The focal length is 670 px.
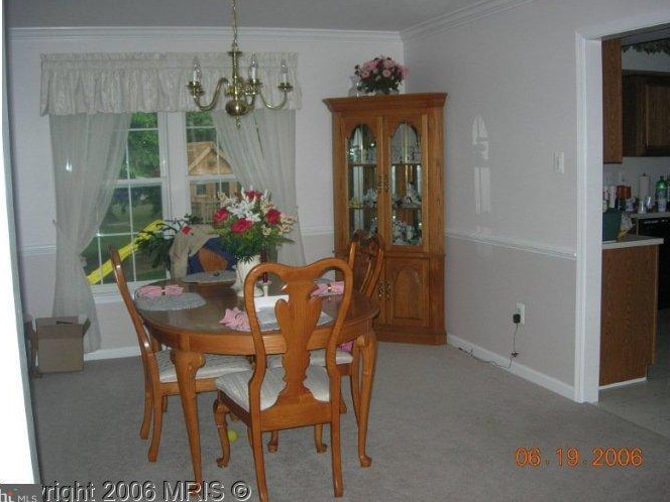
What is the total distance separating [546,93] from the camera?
3.85 metres

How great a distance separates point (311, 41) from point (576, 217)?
265 cm

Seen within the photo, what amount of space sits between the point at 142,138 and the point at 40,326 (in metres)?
1.55

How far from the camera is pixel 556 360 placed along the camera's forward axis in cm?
392

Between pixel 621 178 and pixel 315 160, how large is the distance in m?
2.87

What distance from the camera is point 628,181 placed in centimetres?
611

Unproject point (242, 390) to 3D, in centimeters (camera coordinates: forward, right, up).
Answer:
(274, -38, -57)

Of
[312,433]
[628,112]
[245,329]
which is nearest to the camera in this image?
[245,329]

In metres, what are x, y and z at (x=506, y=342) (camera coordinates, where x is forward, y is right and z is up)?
(4.39, 1.13, -0.61)

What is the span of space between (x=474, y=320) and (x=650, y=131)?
264 cm

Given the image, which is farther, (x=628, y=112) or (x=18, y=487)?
(x=628, y=112)

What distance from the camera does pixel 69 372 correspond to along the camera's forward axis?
464 cm

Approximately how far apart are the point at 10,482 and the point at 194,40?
4.55 m

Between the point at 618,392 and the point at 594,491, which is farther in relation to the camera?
the point at 618,392

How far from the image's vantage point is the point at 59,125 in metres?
4.77

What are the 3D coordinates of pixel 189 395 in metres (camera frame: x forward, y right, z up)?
(2.76, -0.60, -0.60)

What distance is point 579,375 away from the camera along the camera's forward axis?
12.3 feet

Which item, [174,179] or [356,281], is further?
[174,179]

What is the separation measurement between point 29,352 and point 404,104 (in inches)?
124

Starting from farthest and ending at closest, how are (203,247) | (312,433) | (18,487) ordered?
1. (203,247)
2. (312,433)
3. (18,487)

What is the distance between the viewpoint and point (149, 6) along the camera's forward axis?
4216mm

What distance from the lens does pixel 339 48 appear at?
5357 mm

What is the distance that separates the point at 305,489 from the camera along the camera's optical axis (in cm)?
285
